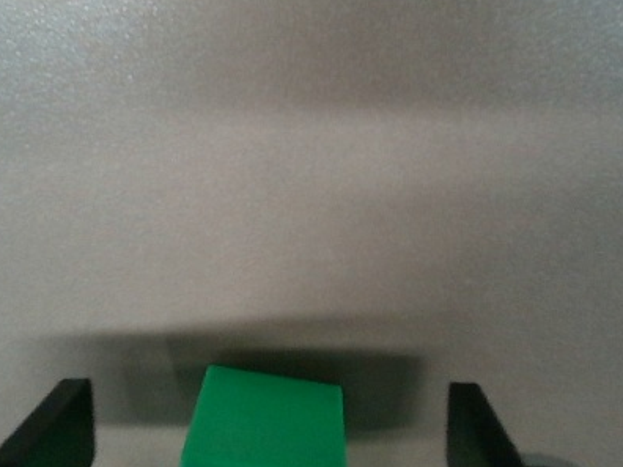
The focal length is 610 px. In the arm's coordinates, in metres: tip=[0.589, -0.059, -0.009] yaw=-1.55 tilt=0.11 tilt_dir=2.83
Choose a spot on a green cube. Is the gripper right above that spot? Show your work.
Green cube: at (261, 464)
Spot straight below the gripper: (271, 421)
Gap right in the image ≈ 0.002 m
Gap up in the image ≈ 0.013 m, ignoring height (the point only appears below the landing spot because of the viewpoint)
Image right, in the arm's axes = (cos(yaw), sin(yaw)) = (cos(-1.55), sin(-1.55)) = (0.021, -1.000)
Image up, in the arm's axes = (-sin(yaw), cos(yaw)) = (1.000, 0.021)
Move = gap right · image right + gap up · image up = 0.002 · (0.021, -1.000) + 0.013 · (1.000, 0.021) = (0.013, -0.002) m
New position = tip + move = (0.589, -0.059) + (0.013, -0.002) = (0.602, -0.061) m
Distance to move = √(0.013² + (-0.002)²) = 0.013 m
Lined up (within 0.02 m)? 0.013 < 0.02, so yes
